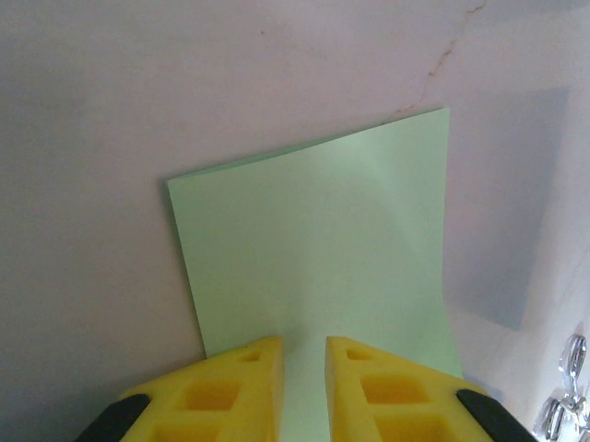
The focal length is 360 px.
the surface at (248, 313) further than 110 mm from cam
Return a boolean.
False

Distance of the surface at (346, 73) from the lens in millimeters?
It's roughly 89 mm from the lens.

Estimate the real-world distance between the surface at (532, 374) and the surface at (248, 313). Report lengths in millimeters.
~278 mm

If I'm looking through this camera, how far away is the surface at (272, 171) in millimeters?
Around 81 mm.

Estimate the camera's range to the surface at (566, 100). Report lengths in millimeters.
It's 195 mm away.

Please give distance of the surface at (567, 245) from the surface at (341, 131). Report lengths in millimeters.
Approximately 251 mm.

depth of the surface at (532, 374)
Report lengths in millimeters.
267 mm or so.

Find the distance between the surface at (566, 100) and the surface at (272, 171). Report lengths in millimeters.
They're about 198 mm apart.

